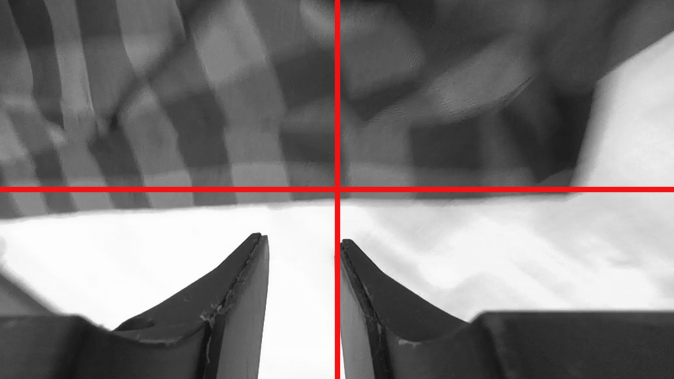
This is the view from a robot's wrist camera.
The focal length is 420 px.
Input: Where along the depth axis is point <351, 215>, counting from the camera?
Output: 26.5 cm.
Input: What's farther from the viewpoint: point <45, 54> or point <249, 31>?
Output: Point <45, 54>.
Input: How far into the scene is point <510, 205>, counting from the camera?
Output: 23.6 cm.
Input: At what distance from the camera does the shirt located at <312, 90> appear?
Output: 23.9 cm.
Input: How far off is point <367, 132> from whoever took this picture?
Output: 24.0 cm.
